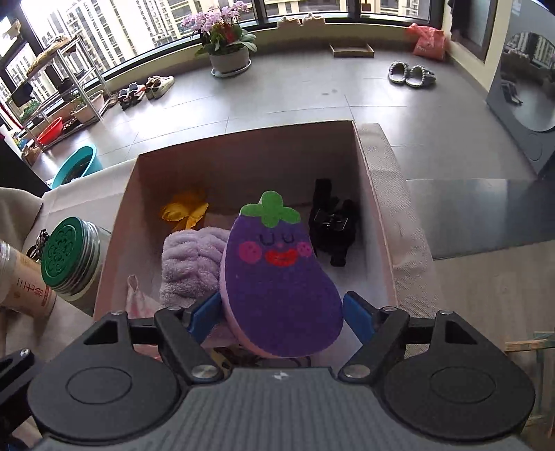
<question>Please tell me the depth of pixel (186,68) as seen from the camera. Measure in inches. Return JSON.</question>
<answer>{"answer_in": 64.2}</answer>
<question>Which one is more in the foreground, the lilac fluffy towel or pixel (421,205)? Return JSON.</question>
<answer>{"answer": "lilac fluffy towel"}</answer>
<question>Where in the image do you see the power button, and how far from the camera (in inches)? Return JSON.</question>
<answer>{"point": null, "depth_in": null}</answer>
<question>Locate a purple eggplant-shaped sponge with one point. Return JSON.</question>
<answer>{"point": [281, 288]}</answer>
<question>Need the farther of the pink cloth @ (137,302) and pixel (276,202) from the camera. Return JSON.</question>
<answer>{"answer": "pink cloth @ (137,302)"}</answer>
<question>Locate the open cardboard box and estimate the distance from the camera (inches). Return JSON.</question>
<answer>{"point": [243, 149], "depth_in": 8.1}</answer>
